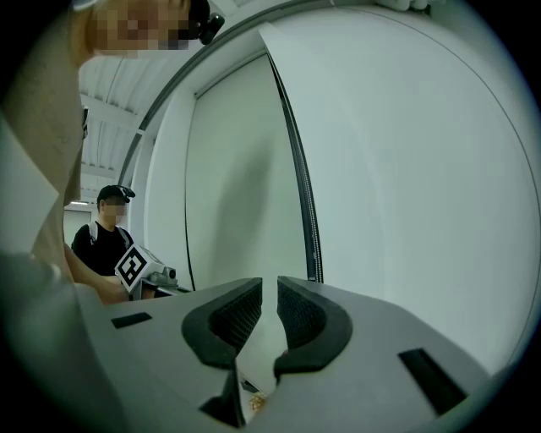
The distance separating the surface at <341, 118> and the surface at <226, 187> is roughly 0.522 m.
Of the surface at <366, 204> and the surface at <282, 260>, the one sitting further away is the surface at <282, 260>.
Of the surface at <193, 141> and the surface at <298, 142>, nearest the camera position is the surface at <298, 142>.
